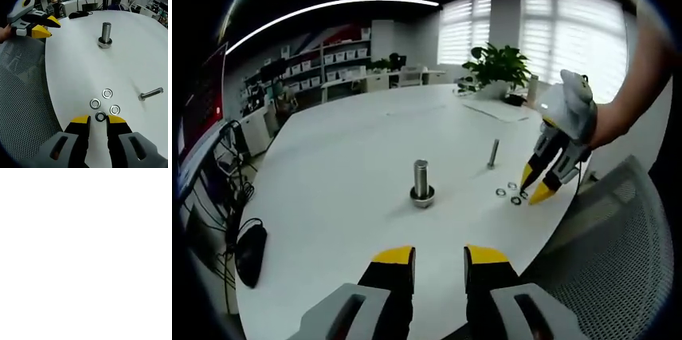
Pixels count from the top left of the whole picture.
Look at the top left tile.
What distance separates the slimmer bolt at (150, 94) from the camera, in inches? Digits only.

3.3

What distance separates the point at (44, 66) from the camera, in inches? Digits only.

7.6

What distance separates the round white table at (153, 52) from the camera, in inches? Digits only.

5.8

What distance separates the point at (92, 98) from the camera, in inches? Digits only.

5.3

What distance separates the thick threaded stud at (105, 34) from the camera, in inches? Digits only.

5.4

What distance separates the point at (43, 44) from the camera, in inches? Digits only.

9.1

